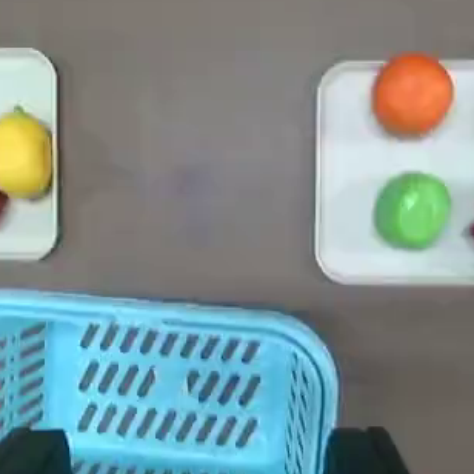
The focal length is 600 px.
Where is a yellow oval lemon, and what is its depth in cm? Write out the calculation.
Position in the image: (17, 146)
Opposite edges: (19, 108), (19, 197)
Size in the image = 197 - 108 = 89 px
Physical size ≈ 8.9 cm
Depth = focal length × physical size / size in the image = 600 × 8.9 / 89 = 60.0 cm
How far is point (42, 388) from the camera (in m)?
0.63
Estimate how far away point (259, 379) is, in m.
0.63
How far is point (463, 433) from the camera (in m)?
0.62
